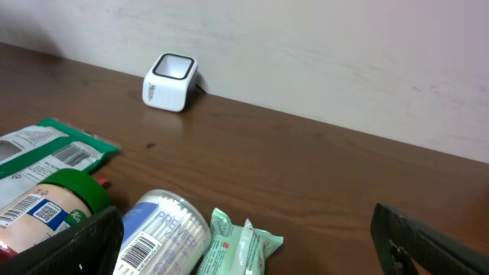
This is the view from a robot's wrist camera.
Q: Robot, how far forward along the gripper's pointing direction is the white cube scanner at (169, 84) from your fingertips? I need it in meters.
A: roughly 0.413 m
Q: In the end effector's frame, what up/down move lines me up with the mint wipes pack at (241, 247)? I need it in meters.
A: 0.125 m down
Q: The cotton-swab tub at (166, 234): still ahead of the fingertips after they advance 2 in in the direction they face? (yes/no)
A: yes
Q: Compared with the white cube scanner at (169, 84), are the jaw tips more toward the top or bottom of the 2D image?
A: bottom
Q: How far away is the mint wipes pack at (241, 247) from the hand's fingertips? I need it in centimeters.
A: roughly 16.0 cm
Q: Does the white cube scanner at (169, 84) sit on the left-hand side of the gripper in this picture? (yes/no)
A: yes
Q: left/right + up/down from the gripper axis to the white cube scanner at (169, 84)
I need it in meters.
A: 0.147 m to the left, 0.038 m down
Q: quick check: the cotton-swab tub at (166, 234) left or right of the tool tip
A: left
